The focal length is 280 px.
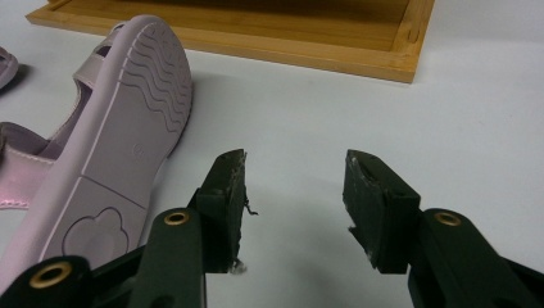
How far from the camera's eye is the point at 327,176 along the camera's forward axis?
15.7cm

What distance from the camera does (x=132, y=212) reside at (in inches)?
5.43

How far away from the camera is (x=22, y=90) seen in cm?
26.5

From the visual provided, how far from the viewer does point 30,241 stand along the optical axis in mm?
95

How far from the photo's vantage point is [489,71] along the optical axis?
188 millimetres

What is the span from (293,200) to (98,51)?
0.13 meters

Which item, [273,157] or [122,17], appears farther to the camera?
[122,17]

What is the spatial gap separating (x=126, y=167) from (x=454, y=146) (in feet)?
0.57

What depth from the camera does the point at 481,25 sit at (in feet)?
0.72

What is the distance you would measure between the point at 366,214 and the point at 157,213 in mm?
122

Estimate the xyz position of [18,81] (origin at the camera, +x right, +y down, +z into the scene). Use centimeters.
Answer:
(-25.2, -7.2, 27.6)

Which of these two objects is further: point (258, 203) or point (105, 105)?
point (258, 203)

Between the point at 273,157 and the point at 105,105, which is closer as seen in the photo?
the point at 105,105

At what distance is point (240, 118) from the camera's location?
0.20 m

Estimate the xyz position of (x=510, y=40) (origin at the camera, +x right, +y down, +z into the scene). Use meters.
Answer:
(0.175, -0.083, 0.204)

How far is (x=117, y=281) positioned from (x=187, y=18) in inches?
11.57

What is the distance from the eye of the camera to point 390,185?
0.243 ft

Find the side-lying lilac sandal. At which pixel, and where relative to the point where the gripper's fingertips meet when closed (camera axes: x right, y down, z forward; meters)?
[116, 148], offset (-0.081, -0.009, 0.017)
